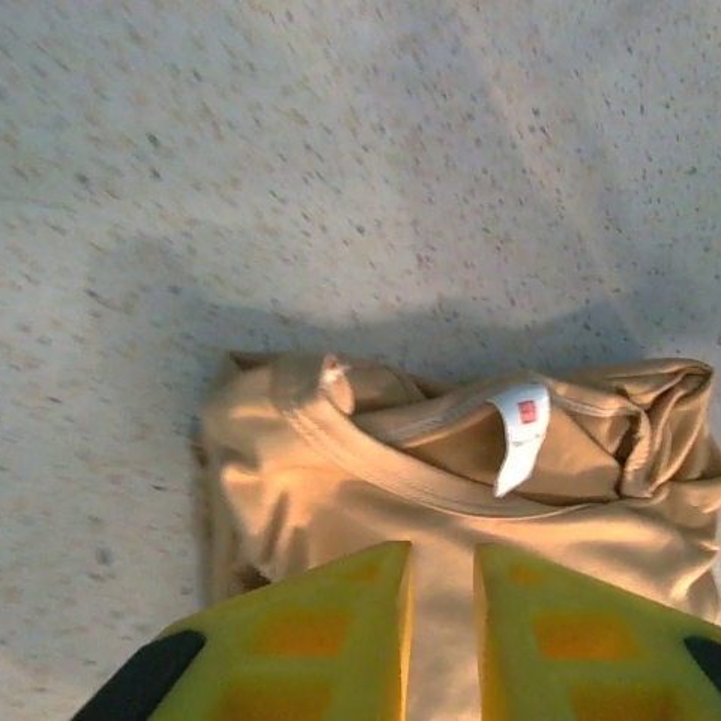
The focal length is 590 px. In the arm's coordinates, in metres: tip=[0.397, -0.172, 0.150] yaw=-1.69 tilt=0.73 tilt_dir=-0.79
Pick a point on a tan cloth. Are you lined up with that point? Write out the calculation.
Tan cloth: pixel (332, 457)
Spot straight below the gripper: (290, 493)
Error right in the picture ≈ 0.010 m
Error up in the picture ≈ 0.011 m
Picture right, in the arm's axes = (cos(yaw), sin(yaw)) = (cos(-1.69), sin(-1.69)) = (-0.119, -0.993)
Picture up, in the arm's axes = (-sin(yaw), cos(yaw)) = (0.993, -0.119)
Move = error right × picture right + error up × picture up = 0.010 × (-0.119, -0.993) + 0.011 × (0.993, -0.119) = (0.010, -0.011) m
New position = tip + move = (0.397, -0.172) + (0.010, -0.011) = (0.407, -0.183) m
Length of the move = √(0.010² + (-0.011)²) = 0.015 m
Lined up (within 0.02 m)? 0.015 < 0.02, so yes
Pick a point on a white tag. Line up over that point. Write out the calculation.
White tag: pixel (526, 404)
Spot straight below the gripper: (290, 493)
Error right in the picture ≈ 0.077 m
Error up in the picture ≈ 0.027 m
Picture right, in the arm's axes = (cos(yaw), sin(yaw)) = (cos(-1.69), sin(-1.69)) = (-0.119, -0.993)
Picture up, in the arm's axes = (-sin(yaw), cos(yaw)) = (0.993, -0.119)
Move = error right × picture right + error up × picture up = 0.077 × (-0.119, -0.993) + 0.027 × (0.993, -0.119) = (0.018, -0.080) m
New position = tip + move = (0.397, -0.172) + (0.018, -0.080) = (0.415, -0.252) m
Length of the move = √(0.018² + (-0.080)²) = 0.082 m
Lined up before moving (within 0.02 m)? 0.082 ≥ 0.02, so no
